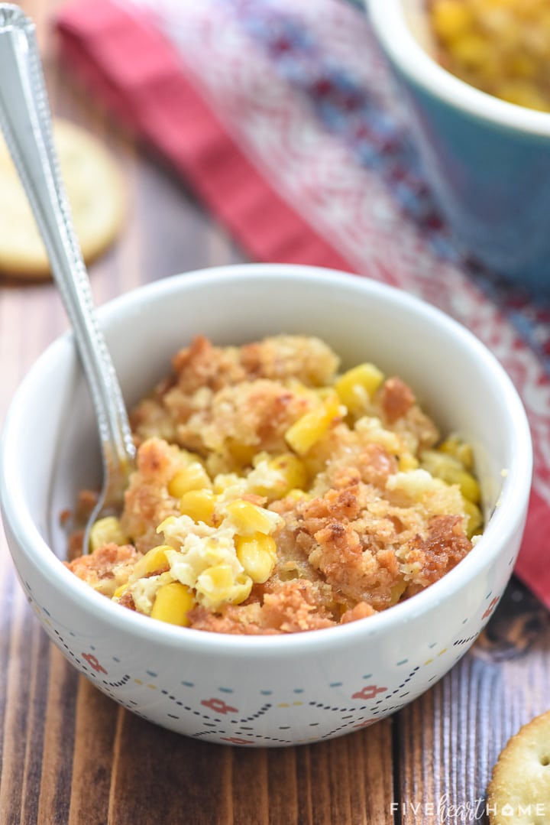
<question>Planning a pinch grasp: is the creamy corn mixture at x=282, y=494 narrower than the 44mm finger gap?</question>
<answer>no</answer>
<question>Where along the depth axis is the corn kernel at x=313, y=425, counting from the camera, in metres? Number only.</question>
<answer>0.301</answer>
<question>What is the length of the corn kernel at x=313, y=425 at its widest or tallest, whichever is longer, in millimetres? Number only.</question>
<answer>14</answer>
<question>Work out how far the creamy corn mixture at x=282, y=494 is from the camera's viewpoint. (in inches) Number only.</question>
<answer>11.7</answer>
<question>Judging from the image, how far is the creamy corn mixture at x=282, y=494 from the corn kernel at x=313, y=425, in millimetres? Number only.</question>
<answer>16</answer>
